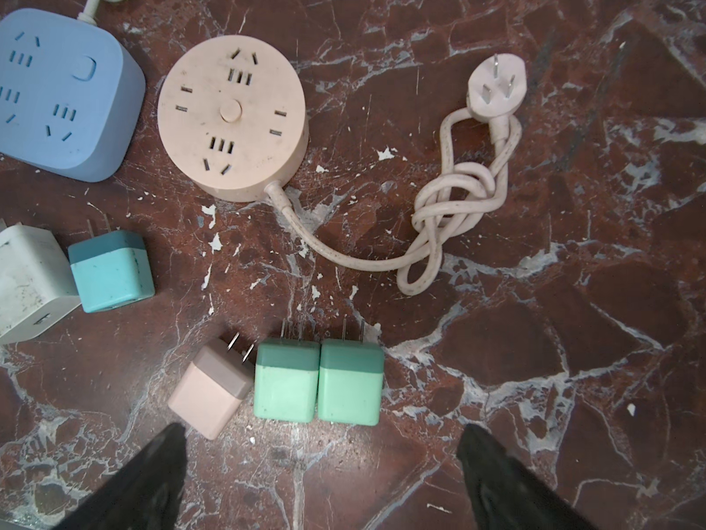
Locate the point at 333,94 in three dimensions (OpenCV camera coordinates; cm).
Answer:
(-1.7, -12.3, 23.0)

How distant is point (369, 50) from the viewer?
0.235 m

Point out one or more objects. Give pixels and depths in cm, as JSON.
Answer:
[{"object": "green plugs", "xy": [317, 390], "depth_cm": 19.6}, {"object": "pink round socket block", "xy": [230, 107], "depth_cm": 19.2}, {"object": "pink plug", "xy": [212, 394], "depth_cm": 18.2}]

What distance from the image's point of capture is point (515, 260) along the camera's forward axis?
0.234 m

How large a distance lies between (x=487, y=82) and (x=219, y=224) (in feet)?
0.684

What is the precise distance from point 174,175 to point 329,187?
12.0 cm

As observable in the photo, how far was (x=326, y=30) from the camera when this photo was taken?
0.233 meters

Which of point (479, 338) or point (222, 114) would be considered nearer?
point (222, 114)

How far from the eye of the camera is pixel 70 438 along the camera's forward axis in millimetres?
195

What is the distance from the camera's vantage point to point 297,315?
8.54 inches

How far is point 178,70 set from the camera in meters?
0.192

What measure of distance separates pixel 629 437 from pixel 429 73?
0.937ft

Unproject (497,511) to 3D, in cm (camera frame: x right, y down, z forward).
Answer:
(3.7, 6.1, 8.3)

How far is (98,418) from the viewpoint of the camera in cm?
19.8

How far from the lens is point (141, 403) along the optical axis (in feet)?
0.662

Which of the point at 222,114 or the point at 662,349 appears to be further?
the point at 662,349

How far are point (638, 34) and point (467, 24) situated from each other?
128mm

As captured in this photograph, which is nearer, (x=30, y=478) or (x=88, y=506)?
(x=88, y=506)
